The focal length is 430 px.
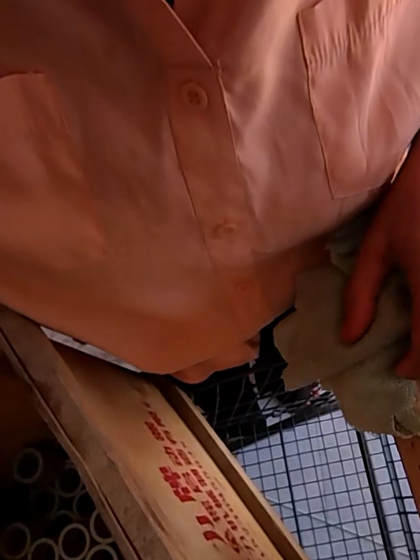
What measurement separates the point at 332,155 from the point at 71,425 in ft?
0.679

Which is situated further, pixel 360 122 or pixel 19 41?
pixel 360 122

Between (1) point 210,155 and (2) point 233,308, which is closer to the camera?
(1) point 210,155

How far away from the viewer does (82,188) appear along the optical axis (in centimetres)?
20.9

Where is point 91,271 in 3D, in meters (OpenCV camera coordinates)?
(-0.062, -0.003, 0.244)

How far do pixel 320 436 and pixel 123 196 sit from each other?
2.323ft

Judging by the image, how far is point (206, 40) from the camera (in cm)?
16.6

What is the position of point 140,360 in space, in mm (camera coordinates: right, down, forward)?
(-50, 61, 323)

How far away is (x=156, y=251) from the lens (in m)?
0.239

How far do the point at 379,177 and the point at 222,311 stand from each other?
0.132 m

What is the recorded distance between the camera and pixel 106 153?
0.197 m

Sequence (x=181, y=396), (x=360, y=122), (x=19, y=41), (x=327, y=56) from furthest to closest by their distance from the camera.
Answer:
(x=181, y=396) > (x=360, y=122) > (x=327, y=56) > (x=19, y=41)

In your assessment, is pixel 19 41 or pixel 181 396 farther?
pixel 181 396

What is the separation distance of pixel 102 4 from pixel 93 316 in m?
0.172

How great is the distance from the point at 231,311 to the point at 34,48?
0.184 metres

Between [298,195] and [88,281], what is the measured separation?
124 mm

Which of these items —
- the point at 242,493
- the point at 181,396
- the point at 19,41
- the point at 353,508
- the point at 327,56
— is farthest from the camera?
the point at 353,508

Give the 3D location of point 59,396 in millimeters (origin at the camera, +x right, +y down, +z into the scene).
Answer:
(-88, 70, 262)

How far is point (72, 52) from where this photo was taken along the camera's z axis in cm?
17.1

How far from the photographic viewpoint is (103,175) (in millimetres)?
205

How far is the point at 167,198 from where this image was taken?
214 mm

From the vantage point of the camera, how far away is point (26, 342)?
0.287m

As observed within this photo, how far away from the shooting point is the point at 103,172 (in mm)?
204
